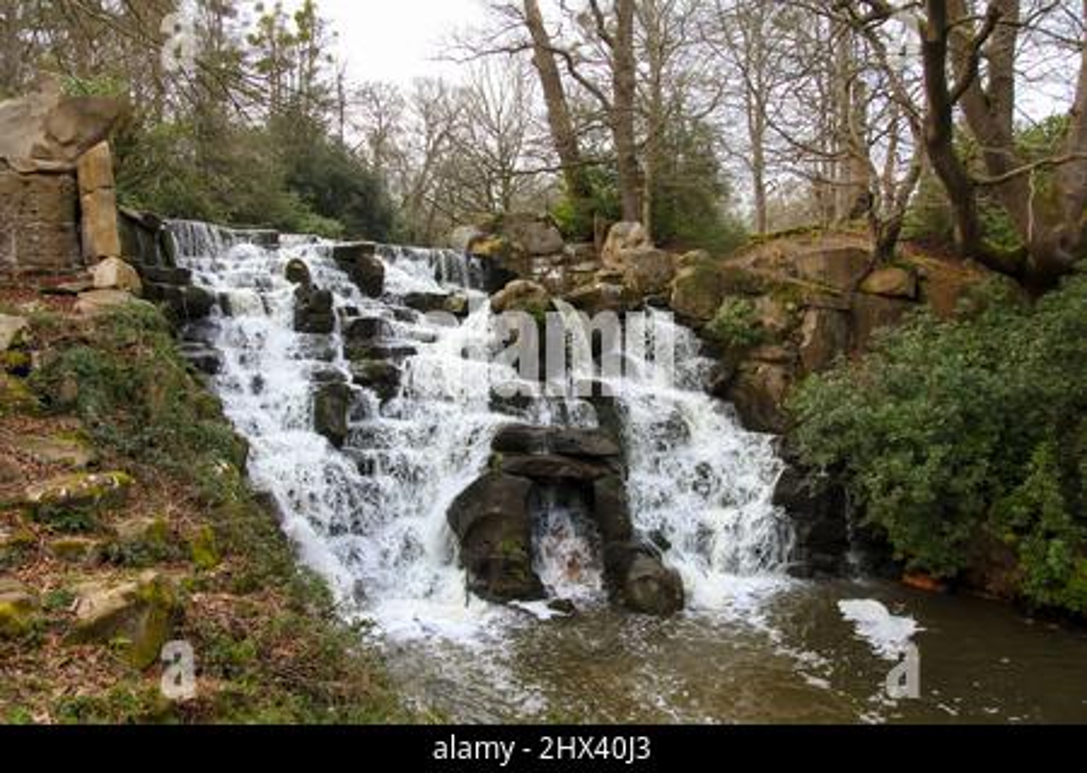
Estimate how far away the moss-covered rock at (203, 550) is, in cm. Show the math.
Endpoints: (205, 524), (205, 570)
Real size ≈ 31.5 cm
Size in pixels = 570 - 524 = 46 px
Focal length ≈ 830 px
Depth = focal length * real size / size in pixels = 830 * 31.5 / 46 = 568.4 cm
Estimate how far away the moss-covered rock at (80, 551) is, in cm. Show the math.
Endpoints: (49, 544), (103, 552)
Real size ≈ 33.1 cm
Size in pixels = sqrt((103 - 49)^2 + (552 - 544)^2) = 55 px
Depth = focal length * real size / size in pixels = 830 * 33.1 / 55 = 499.5 cm
